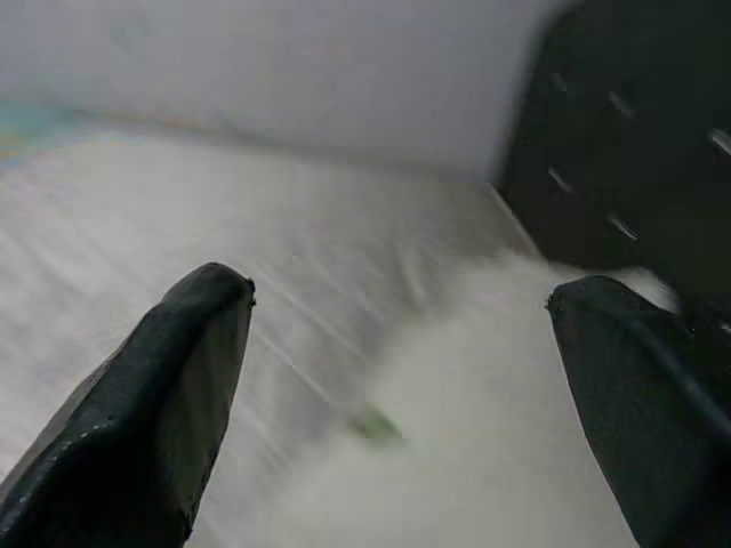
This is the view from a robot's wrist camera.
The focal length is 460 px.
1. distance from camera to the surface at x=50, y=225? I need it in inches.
Around 34.7 in.
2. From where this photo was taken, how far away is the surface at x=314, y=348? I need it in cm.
Its depth is about 67.2 cm.
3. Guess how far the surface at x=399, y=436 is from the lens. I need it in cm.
About 41.3 cm.
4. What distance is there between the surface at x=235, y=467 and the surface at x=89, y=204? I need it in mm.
Looks like 724 mm.
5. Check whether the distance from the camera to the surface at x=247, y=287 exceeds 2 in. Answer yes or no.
Yes
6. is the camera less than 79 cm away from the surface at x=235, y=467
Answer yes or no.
Yes
